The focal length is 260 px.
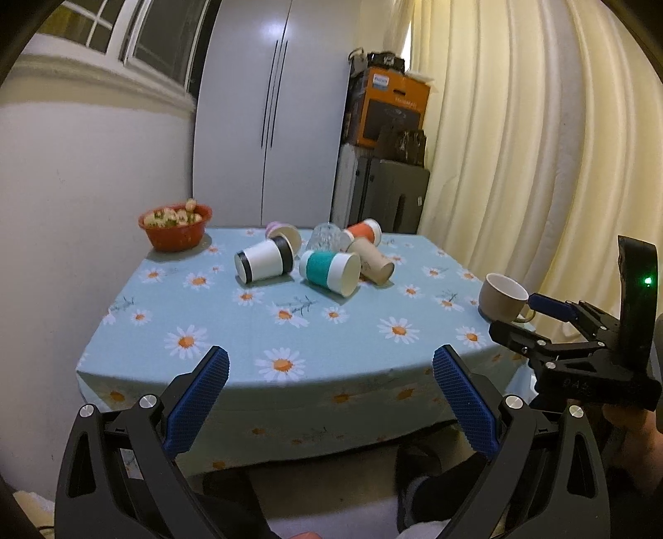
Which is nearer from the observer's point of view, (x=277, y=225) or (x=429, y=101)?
(x=277, y=225)

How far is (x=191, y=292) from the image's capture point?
0.380 meters

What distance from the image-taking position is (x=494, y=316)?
40.5 cm

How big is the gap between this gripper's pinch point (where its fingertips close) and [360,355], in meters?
0.205

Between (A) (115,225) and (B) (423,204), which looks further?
(B) (423,204)

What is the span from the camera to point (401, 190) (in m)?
1.347

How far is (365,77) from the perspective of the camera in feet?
3.953

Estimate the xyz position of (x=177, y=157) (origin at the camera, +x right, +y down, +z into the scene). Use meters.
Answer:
(-0.899, -0.693, 1.159)

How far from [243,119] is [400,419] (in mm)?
1748

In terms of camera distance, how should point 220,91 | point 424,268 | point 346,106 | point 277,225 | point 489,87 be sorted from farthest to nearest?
point 346,106 > point 220,91 > point 489,87 > point 424,268 > point 277,225

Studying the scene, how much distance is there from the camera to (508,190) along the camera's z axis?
88.9 centimetres

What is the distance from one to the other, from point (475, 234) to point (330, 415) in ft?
3.814

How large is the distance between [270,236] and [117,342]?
34.7 centimetres

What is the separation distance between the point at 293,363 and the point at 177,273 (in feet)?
0.987

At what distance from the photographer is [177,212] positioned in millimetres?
548

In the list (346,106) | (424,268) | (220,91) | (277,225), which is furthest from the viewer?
(346,106)

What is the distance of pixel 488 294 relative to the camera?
0.412 m

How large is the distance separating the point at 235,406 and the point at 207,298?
0.186 meters

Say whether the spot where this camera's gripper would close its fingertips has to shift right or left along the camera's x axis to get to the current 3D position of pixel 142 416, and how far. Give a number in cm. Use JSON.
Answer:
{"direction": "left", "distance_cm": 6.0}

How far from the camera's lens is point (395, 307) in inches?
16.85

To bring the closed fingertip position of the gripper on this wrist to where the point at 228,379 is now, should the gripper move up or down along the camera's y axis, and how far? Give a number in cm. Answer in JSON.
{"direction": "down", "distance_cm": 7.9}

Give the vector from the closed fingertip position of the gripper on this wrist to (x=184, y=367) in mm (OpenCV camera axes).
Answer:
(-174, 71, 121)

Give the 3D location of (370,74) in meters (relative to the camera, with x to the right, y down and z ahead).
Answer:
(0.221, -1.203, 1.150)

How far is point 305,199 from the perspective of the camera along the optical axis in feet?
5.752

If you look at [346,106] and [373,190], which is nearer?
[373,190]

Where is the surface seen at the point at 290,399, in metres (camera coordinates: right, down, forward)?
(-0.050, 0.145, 0.277)

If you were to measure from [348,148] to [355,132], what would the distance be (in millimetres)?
158
